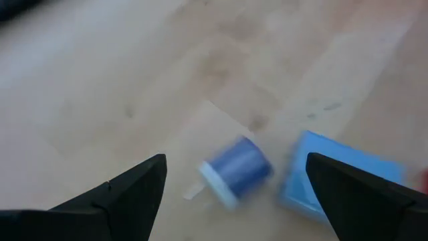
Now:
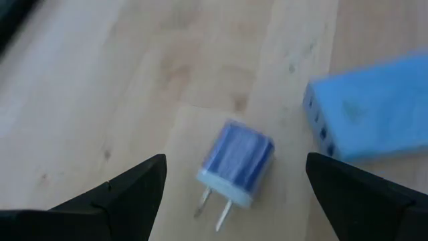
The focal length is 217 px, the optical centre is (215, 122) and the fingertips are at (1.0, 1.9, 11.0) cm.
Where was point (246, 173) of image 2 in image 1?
[239, 184]
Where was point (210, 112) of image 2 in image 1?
[229, 120]
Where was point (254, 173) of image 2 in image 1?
[246, 187]
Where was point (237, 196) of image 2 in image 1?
[227, 197]
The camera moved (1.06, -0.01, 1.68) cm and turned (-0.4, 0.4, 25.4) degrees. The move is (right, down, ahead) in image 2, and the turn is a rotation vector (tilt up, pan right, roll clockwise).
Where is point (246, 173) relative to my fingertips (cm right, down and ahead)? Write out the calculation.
Same point in image 1: (239, 184)
Lens distortion: small
With the camera's turn undone = (239, 184) rotated by (0.4, -0.4, -25.4) degrees = (261, 166)
Parallax in x = 261 - 246 = 15 px
Pixels from centre = 261 - 215 = 46 px
Depth = (focal length * move right - pixels from centre * move ahead) / parallax = (217 * 1.06 - 46 * 1.68) / 15 = (230.02 - 77.28) / 15 = 152.74 / 15 = 10.2 cm
Right of the camera = (x - centre x) * depth / focal length = (246 - 215) * 10.2 / 217 = 1.5 cm
Down from the camera = (y - centre y) * depth / focal length = (173 - 122) * 10.2 / 217 = 2.4 cm
From the fingertips = (right, down, depth) - fingertips = (1.5, 2.4, 10.2) - (1.0, 1.9, 11.0) = (0.5, 0.5, -0.8) cm
Between the fingers? yes
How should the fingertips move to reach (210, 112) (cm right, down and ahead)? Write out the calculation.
Same point in image 1: (229, 120)
Lens distortion: small
With the camera's turn undone = (229, 120) rotated by (0.4, -0.4, -25.4) degrees = (225, 113)
Parallax in x = 225 - 210 = 15 px
Pixels from centre = 225 - 215 = 10 px
Depth = (focal length * move right - pixels from centre * move ahead) / parallax = (217 * 1.06 - 10 * 1.68) / 15 = (230.02 - 16.8) / 15 = 213.22 / 15 = 14.2 cm
Right of the camera = (x - centre x) * depth / focal length = (210 - 215) * 14.2 / 217 = -0.3 cm
Down from the camera = (y - centre y) * depth / focal length = (112 - 122) * 14.2 / 217 = -0.7 cm
From the fingertips = (right, down, depth) - fingertips = (-0.3, -0.7, 14.2) - (1.0, 1.9, 11.0) = (-1.3, -2.6, 3.2) cm
Between the fingers? no
